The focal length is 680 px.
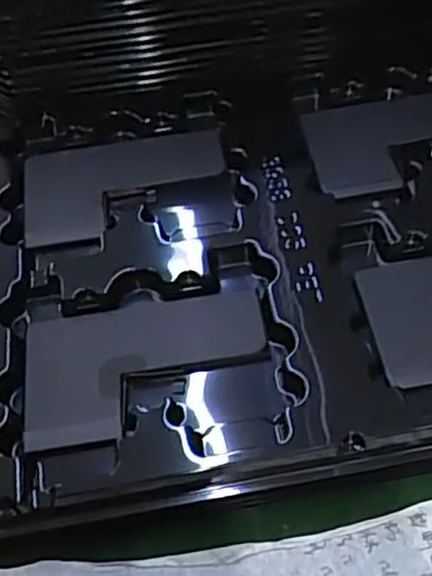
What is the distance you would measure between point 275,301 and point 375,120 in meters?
0.125

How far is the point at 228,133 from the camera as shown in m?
0.341

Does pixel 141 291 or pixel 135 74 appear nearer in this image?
pixel 141 291

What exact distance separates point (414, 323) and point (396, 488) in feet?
0.210

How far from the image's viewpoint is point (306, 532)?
0.794 ft

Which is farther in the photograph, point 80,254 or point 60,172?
point 60,172

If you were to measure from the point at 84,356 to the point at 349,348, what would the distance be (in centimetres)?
10.4

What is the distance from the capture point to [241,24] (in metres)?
0.372

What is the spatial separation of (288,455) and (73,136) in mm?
198

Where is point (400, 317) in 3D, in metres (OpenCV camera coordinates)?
(0.073, 0.012, 0.268)

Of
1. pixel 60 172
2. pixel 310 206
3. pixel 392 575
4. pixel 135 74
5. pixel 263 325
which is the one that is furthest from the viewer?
pixel 135 74

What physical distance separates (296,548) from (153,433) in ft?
0.217

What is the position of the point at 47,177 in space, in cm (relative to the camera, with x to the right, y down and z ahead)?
(-8.1, -5.3, 33.5)

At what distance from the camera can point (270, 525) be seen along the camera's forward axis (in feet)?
0.798

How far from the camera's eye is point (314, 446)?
0.235m

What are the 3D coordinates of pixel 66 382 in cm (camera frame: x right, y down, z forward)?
(-5.8, 3.7, 26.6)

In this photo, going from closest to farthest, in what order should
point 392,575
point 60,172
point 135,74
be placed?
point 392,575
point 60,172
point 135,74

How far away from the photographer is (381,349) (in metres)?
0.257

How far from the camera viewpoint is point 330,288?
0.274m

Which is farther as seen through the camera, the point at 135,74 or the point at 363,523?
the point at 135,74

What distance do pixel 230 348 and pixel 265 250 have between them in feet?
0.148

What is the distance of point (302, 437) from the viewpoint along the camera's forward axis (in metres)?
0.235

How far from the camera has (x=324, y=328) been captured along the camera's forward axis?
0.261 metres
